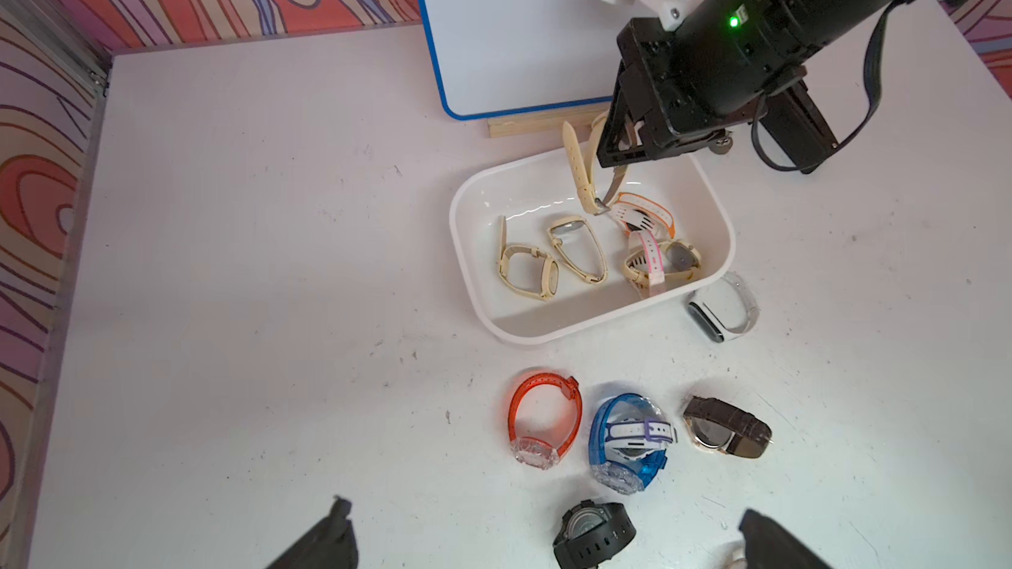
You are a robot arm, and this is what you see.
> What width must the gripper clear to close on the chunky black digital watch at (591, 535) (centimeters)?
6.0 cm
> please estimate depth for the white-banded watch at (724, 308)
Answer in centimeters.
41.2 cm
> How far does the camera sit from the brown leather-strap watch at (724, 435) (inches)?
13.9 in
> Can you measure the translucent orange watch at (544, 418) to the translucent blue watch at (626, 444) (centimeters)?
7.6 cm
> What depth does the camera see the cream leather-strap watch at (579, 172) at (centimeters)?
33.9 cm
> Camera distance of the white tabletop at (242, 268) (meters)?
0.399 m
